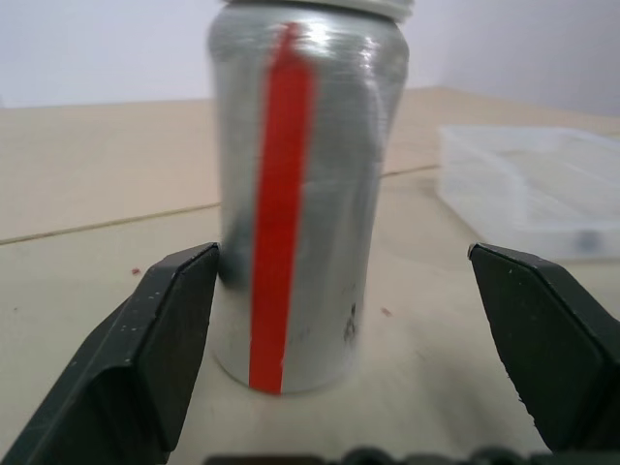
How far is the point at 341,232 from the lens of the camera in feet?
0.29

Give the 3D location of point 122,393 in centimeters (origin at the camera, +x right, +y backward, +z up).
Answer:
(-3.0, -6.0, -2.5)

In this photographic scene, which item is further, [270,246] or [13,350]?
[13,350]

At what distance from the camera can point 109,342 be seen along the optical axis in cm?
6.1

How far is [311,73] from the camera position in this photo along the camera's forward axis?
0.07 metres

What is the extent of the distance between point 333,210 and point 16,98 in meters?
0.55

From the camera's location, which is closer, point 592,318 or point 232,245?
point 592,318

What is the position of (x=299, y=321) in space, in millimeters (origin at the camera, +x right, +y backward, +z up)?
(-3, -98, -22)

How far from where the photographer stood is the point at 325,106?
73mm

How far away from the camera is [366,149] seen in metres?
0.08

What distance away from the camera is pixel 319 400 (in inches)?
4.48

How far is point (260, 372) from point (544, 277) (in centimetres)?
7.5

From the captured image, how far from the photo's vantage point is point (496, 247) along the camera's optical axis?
3.81 inches

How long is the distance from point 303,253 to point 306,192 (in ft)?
0.05

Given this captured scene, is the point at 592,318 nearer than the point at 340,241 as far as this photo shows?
Yes

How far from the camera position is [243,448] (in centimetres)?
9.9

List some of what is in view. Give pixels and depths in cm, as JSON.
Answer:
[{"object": "jar", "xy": [302, 194], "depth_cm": 8.2}]
